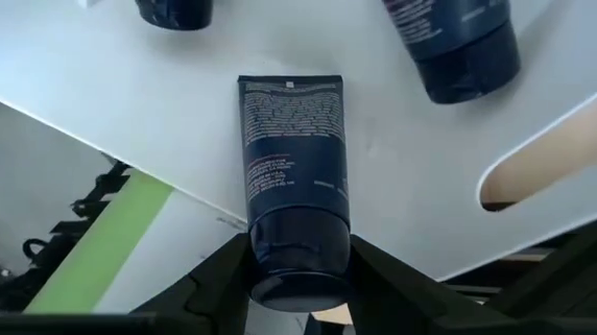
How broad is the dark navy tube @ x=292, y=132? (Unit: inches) around 1.2 inches
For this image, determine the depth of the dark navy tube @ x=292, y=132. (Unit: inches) around 4.1 inches
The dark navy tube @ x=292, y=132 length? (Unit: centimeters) around 7.4 centimeters
